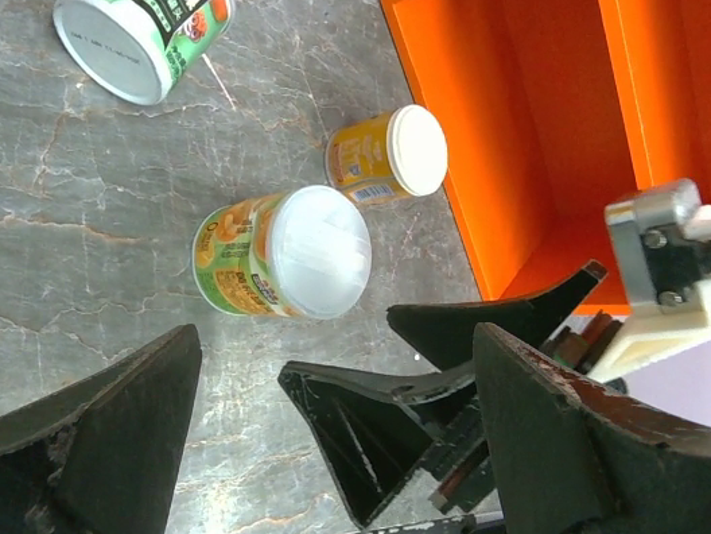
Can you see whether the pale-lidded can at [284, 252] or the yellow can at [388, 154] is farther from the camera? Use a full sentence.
Of the pale-lidded can at [284, 252] and the yellow can at [388, 154], the one sitting further away is the yellow can.

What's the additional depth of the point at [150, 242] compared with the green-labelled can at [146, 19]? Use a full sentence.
The depth of the point at [150, 242] exceeds that of the green-labelled can at [146, 19] by 6.3 cm.

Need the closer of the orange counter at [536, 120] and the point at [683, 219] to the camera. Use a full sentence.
Checking the orange counter at [536, 120] against the point at [683, 219], the one with less depth is the point at [683, 219].

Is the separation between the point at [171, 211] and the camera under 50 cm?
yes

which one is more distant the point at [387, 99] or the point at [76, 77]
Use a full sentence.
In this photo, of the point at [387, 99] and the point at [76, 77], the more distant one is the point at [387, 99].

